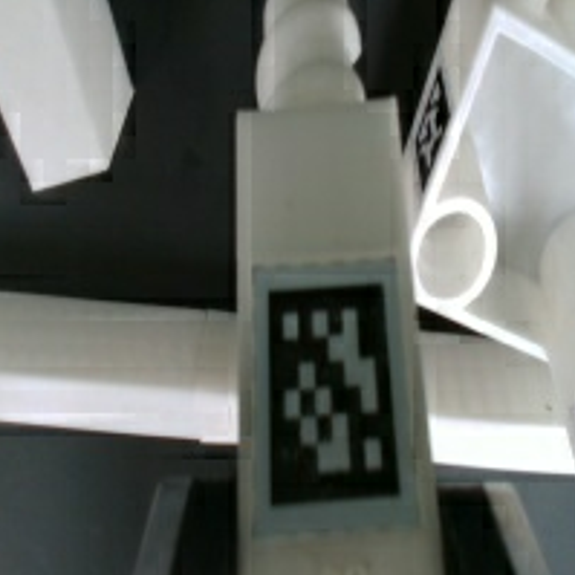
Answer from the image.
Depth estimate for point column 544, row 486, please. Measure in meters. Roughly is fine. From the lens, point column 544, row 486 is about 0.27 m away.
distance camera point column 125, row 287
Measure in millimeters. Relative to the camera, point column 125, row 287 sits at a depth of 227 mm.
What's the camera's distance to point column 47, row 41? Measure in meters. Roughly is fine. Along the camera's viewing axis, point column 47, row 41 is 0.15 m out.
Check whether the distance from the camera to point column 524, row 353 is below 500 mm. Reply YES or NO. YES
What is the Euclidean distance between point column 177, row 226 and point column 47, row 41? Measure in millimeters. Going straight from point column 177, row 226 to point column 47, row 41 covers 75 mm.
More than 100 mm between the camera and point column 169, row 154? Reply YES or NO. YES
